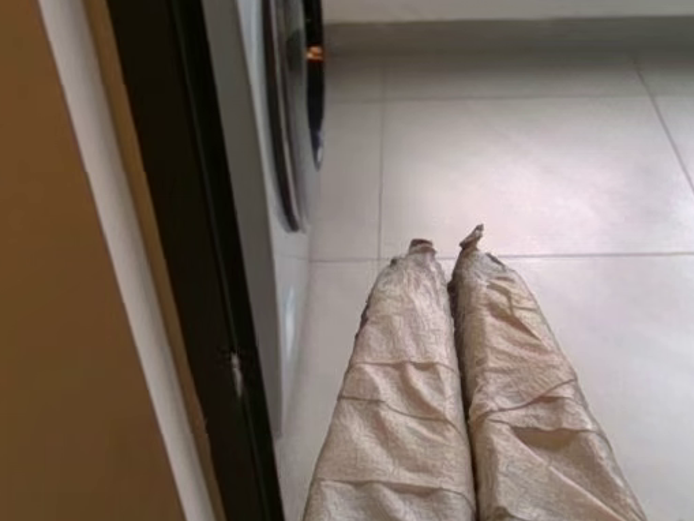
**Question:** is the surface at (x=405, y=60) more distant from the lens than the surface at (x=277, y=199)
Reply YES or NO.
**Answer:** YES

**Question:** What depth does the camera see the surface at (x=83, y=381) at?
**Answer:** ~0.63m

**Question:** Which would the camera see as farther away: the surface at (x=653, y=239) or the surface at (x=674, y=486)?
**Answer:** the surface at (x=653, y=239)

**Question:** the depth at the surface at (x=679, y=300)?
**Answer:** ~1.48m

